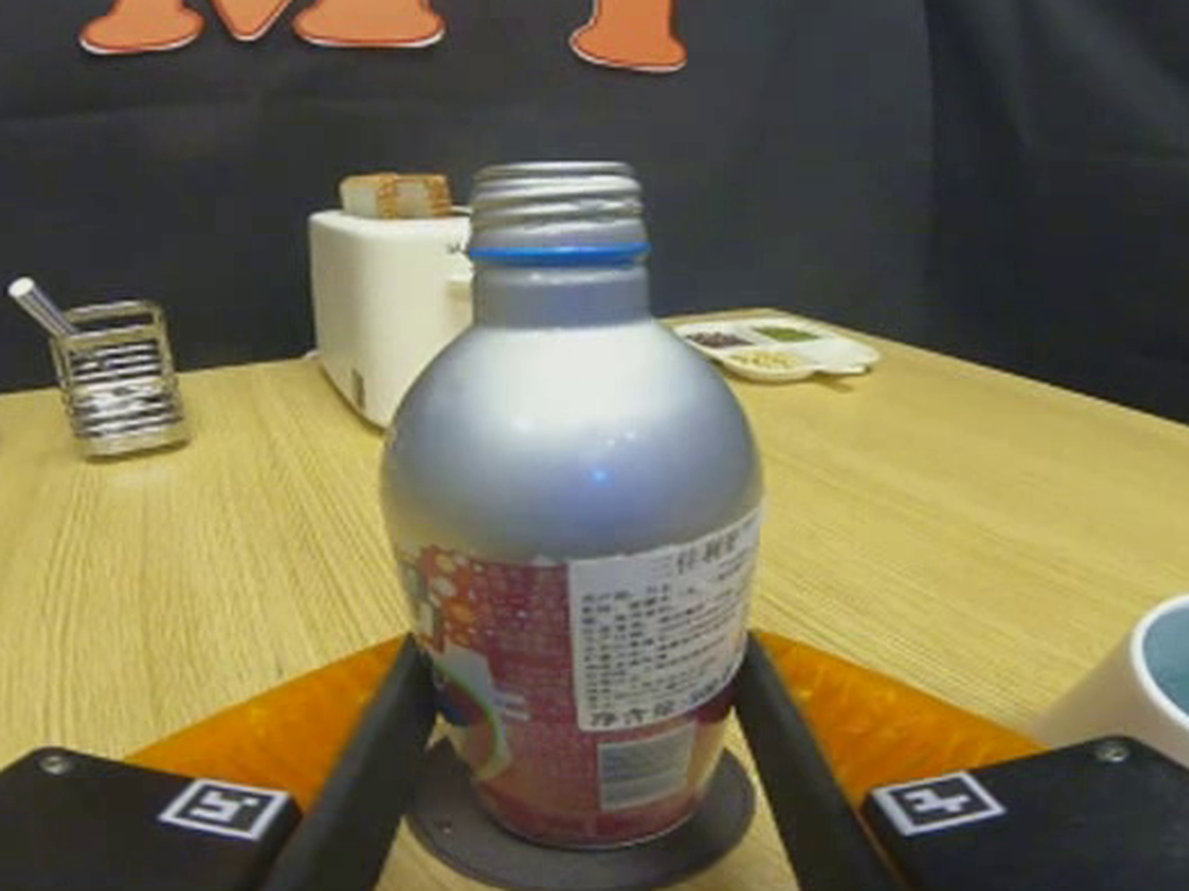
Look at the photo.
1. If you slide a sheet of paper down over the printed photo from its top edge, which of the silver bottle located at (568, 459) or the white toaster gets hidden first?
The white toaster
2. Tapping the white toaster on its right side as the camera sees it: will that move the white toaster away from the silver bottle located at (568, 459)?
Yes
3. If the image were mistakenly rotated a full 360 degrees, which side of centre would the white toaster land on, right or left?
Left
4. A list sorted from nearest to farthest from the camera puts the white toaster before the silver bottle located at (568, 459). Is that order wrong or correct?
Wrong
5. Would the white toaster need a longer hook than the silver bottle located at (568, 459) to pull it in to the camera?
Yes
